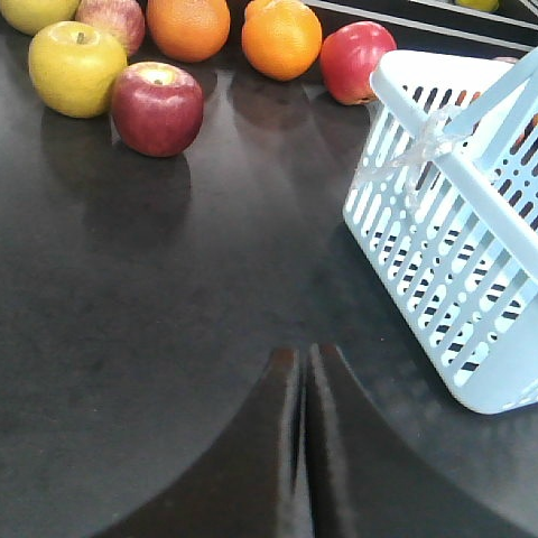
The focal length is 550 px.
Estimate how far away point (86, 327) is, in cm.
35.9
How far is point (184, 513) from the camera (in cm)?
6.1
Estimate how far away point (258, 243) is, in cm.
46.8
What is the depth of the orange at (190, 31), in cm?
60.6
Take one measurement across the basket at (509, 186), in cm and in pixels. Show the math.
Actual size ≈ 22.9 cm
Edge pixels: (509, 64), (509, 408)
Size in the image = 408 - 64 = 344 px
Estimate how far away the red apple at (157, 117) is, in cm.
48.0
